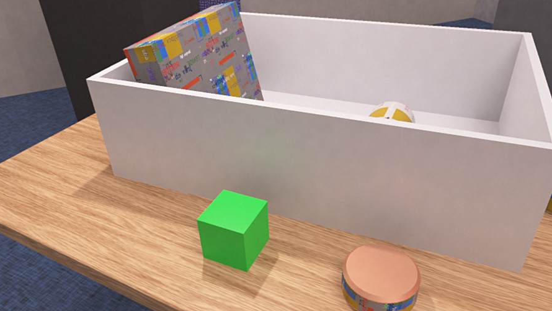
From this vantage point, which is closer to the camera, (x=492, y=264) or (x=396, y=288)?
(x=396, y=288)

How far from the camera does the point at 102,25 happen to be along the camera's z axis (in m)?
1.55

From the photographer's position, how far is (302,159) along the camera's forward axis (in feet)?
1.76

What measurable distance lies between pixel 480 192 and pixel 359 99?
1.486 feet

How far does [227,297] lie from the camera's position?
487 mm

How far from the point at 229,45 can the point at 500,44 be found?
18.67 inches

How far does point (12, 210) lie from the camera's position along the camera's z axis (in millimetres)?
633

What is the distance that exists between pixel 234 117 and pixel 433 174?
251mm

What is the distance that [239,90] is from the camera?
79.5cm

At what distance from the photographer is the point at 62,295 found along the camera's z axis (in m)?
1.50

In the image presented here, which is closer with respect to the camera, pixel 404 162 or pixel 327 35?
pixel 404 162

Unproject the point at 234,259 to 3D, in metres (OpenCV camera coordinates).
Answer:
(-0.050, 0.126, 0.515)

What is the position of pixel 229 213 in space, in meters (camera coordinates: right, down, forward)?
(-0.056, 0.071, 0.513)

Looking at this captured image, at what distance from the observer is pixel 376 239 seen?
1.829 feet

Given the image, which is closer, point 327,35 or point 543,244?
point 543,244

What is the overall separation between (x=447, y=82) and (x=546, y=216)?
0.32m

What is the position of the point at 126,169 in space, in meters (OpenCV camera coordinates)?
(-0.241, 0.023, 0.681)

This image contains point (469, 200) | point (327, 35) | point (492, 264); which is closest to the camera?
point (469, 200)

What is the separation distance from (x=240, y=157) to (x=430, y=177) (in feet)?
0.79

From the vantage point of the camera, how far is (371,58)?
0.83m

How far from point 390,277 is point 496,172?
15.8 centimetres

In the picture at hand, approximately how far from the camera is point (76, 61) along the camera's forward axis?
173.0cm

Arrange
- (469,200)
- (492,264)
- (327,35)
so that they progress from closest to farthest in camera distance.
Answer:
(469,200) < (492,264) < (327,35)
